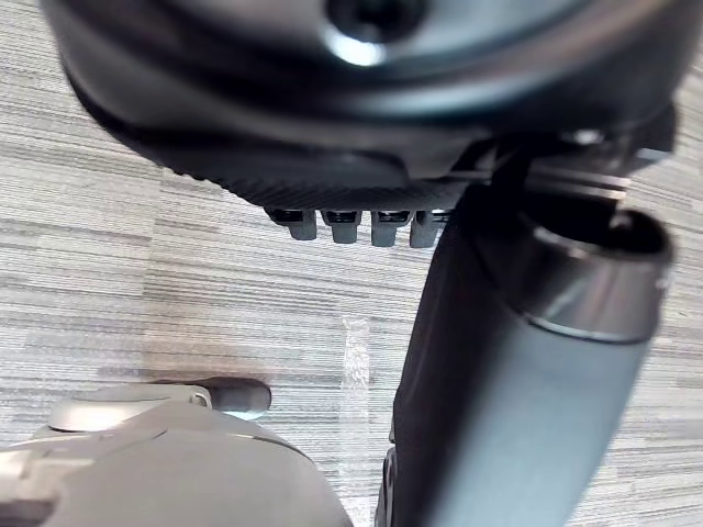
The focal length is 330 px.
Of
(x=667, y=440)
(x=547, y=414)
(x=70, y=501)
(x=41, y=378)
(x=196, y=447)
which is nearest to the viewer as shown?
(x=547, y=414)

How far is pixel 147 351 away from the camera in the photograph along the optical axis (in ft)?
1.676

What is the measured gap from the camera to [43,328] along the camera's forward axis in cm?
48.0

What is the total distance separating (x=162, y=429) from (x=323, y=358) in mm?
368

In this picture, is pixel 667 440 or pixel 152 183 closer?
pixel 152 183

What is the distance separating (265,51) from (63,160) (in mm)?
690

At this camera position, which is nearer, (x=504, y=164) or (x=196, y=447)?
(x=504, y=164)

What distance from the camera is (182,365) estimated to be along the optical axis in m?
0.520

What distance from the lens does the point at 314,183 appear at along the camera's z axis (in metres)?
0.058

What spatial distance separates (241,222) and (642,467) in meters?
1.014

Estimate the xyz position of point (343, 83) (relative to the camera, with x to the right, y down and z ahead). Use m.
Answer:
(-0.003, -0.023, 0.039)

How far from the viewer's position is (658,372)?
0.797 metres

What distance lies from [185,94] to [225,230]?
0.571 meters

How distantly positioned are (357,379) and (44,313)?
49.0cm

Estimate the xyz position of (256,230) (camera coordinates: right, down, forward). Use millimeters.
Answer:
(-194, -89, 577)

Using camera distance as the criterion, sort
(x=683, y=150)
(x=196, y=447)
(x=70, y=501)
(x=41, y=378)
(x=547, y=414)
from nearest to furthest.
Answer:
(x=547, y=414), (x=70, y=501), (x=196, y=447), (x=41, y=378), (x=683, y=150)

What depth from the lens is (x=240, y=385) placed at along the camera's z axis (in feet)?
1.657

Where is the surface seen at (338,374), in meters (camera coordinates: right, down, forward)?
(-0.048, 0.165, 0.569)

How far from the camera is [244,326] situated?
547 mm

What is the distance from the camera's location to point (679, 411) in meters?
0.802

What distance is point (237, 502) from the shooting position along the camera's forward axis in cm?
12.8

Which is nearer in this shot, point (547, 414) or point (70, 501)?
point (547, 414)

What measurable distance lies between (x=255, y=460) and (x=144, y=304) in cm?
46.6
